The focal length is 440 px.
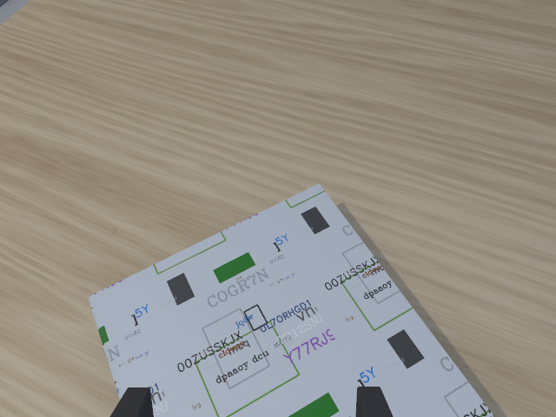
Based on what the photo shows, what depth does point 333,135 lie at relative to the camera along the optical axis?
0.912ft

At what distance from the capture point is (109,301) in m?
0.207

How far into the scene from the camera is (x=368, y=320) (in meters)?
0.193

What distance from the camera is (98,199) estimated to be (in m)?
0.264

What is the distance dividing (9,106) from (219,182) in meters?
0.173

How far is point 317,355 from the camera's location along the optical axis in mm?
186

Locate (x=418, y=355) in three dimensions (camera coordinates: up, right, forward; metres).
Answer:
(-0.061, 0.058, 0.183)

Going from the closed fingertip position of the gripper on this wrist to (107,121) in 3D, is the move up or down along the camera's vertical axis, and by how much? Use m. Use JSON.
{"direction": "up", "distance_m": 0.118}

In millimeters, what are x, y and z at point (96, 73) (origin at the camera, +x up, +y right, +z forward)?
(100, -134, 327)

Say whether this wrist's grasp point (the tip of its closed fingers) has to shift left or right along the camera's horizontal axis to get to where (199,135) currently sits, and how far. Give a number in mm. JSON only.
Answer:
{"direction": "left", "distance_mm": 44}

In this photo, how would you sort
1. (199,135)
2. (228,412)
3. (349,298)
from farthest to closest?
(199,135) → (349,298) → (228,412)

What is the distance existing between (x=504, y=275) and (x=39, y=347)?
23.3cm

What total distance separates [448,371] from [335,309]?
5.1 cm

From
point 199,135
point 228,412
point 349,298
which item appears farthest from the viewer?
point 199,135

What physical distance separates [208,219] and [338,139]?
0.312 ft

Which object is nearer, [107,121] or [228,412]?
[228,412]

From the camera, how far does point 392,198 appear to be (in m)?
0.250

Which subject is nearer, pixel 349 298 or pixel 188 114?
pixel 349 298

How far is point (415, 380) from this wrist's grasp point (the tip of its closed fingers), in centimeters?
7.7

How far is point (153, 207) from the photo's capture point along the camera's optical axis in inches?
10.17

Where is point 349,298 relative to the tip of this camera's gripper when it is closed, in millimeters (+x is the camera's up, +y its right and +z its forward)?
(19, 39, 65)

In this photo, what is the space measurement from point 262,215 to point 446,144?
0.125 m

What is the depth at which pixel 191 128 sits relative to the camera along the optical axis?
290 mm

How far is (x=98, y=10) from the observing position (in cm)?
37.1

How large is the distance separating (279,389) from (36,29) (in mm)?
348

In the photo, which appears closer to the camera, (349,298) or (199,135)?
(349,298)

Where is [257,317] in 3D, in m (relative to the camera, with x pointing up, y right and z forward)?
(-0.049, -0.009, 0.197)
